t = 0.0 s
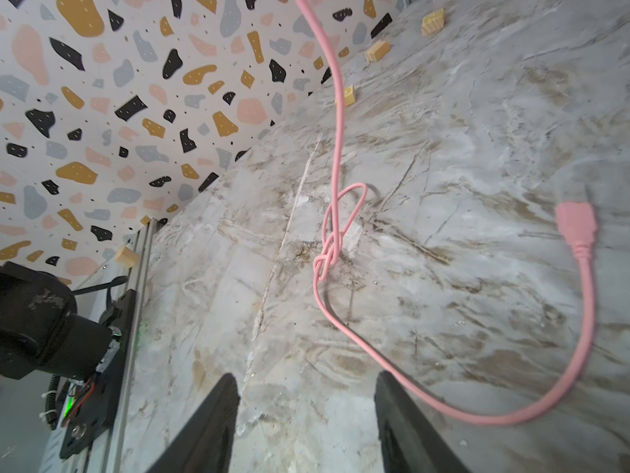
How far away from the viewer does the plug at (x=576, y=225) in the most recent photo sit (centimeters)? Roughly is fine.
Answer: 17 cm
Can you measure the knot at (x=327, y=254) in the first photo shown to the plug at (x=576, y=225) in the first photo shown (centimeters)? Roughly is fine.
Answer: 17 cm
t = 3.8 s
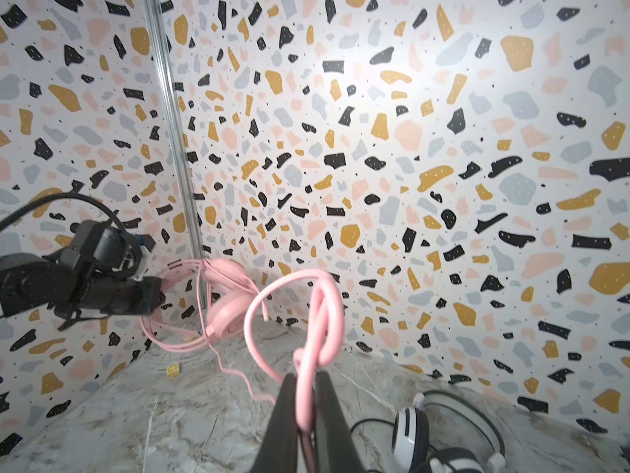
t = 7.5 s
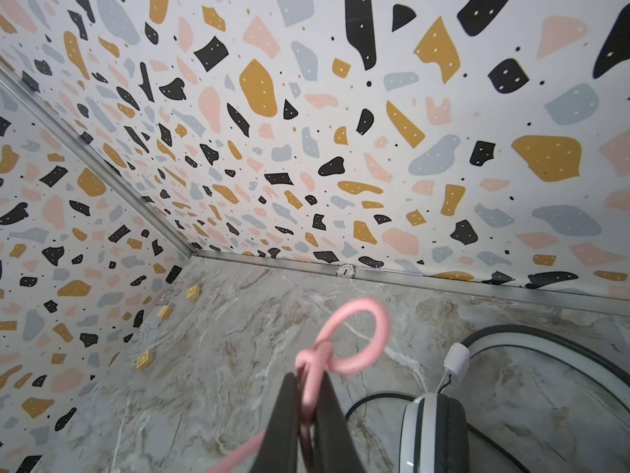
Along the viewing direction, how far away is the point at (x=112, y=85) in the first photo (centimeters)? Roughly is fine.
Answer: 46 cm
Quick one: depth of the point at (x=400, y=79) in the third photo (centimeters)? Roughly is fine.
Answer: 26 cm
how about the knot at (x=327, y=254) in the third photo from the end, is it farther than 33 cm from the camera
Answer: no
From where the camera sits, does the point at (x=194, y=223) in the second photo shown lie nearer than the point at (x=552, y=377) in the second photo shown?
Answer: no
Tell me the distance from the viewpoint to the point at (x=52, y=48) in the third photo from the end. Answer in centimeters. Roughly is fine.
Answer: 41 cm
